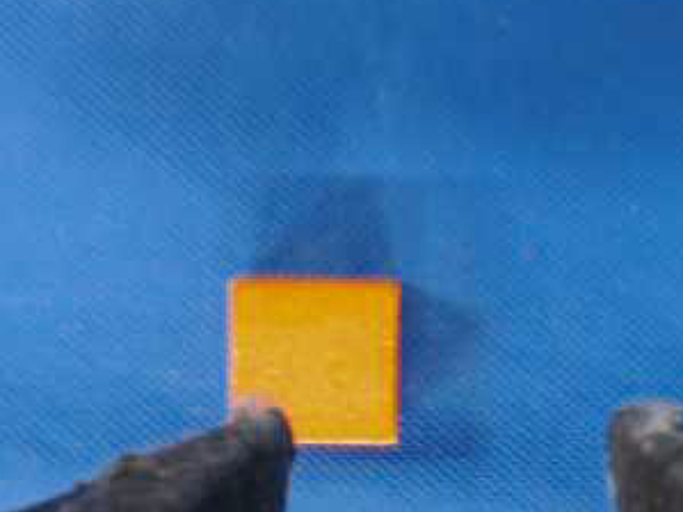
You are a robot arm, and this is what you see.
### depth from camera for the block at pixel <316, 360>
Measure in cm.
I'd say 22.0 cm.

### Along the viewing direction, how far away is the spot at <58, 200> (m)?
The camera is 0.254 m from the spot at <58, 200>.

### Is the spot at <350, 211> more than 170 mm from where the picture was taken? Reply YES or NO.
YES.

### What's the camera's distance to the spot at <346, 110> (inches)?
About 9.9 in from the camera.

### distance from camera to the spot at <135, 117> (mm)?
254 mm, roughly.

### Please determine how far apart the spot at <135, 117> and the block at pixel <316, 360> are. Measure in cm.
Approximately 5.9 cm.

